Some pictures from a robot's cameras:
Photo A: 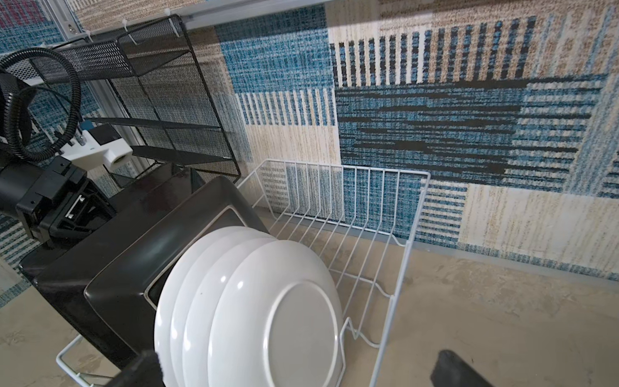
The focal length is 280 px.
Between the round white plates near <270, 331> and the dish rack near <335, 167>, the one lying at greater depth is the dish rack.
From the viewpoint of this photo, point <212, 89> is 58.7 centimetres away.
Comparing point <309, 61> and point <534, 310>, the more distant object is point <309, 61>.
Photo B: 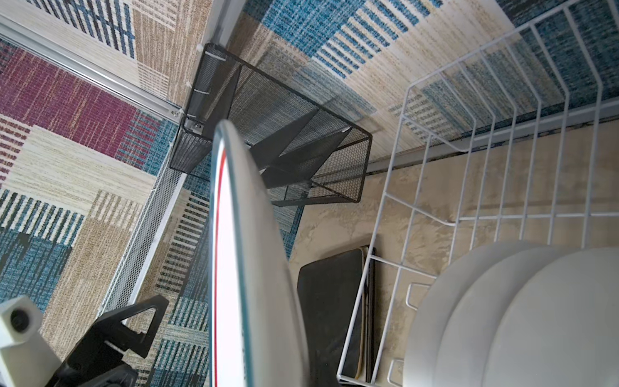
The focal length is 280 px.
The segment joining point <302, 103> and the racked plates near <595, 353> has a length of 49.9 centimetres.
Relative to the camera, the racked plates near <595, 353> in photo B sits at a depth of 14.4 centimetres.
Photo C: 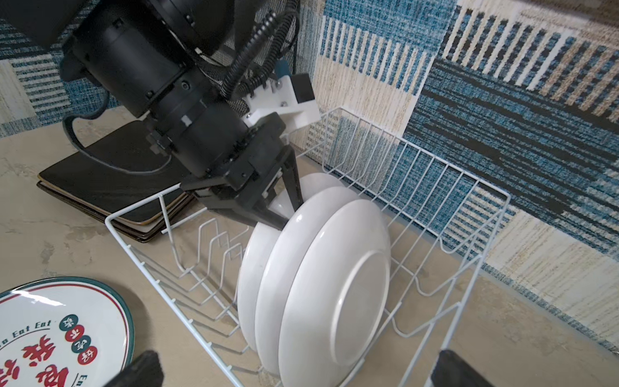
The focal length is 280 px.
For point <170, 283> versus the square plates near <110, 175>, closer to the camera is point <170, 283>.
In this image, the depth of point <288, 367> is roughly 22.5 centimetres.
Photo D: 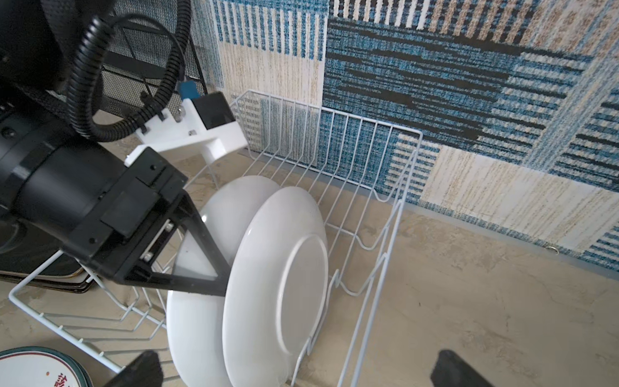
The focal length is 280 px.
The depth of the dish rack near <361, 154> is 53.4 centimetres.
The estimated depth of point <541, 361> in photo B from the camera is 14.6 centimetres.
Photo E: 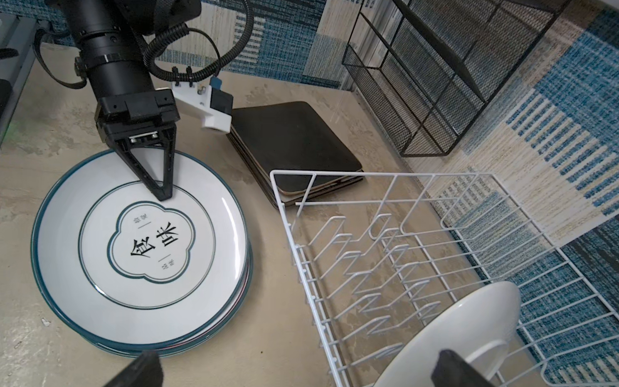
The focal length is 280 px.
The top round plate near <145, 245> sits 30.8 centimetres from the camera.
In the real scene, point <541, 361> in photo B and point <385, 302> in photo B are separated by 32.0 centimetres, point to point.
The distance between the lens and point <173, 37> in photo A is 49.4 centimetres.
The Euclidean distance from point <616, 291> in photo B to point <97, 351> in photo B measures 42.4 centimetres.
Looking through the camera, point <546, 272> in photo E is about 46.2 centimetres away.
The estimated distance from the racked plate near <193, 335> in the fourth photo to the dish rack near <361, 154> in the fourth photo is 41.5 centimetres.
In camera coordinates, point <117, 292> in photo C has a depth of 34.7 centimetres.
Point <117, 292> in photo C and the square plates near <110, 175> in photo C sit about 18.6 centimetres from each other.
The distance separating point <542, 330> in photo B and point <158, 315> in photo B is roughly 33.5 centimetres.
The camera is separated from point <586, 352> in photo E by 42.0 centimetres.
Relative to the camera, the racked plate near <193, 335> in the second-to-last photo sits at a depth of 19.9 centimetres.
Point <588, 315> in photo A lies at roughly 36.2 centimetres from the camera.
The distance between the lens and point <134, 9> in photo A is 56.2 centimetres.
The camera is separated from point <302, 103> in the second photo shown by 55.2 centimetres.
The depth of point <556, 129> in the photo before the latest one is 38.9 centimetres.
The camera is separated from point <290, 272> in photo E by 39.1 centimetres.
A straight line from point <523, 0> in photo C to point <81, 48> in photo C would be 45.4 centimetres long.
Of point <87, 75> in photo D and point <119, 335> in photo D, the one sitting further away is point <119, 335> in photo D.
